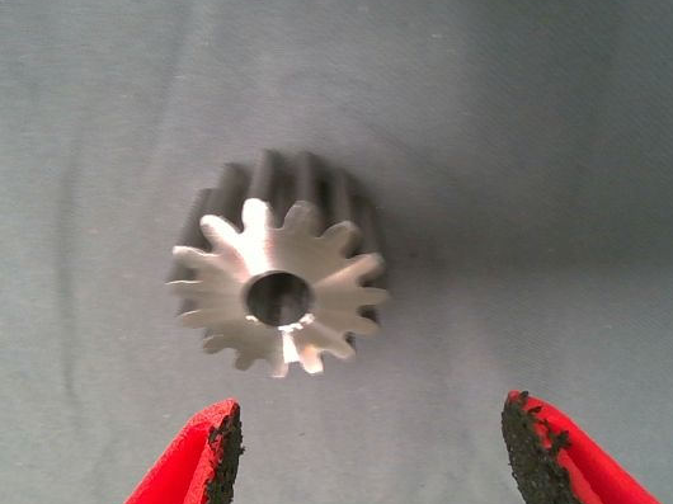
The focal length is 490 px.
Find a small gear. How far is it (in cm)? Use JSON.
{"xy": [278, 291], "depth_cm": 11.4}
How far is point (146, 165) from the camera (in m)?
0.12
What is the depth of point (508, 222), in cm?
13.4
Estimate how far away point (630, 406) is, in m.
0.17
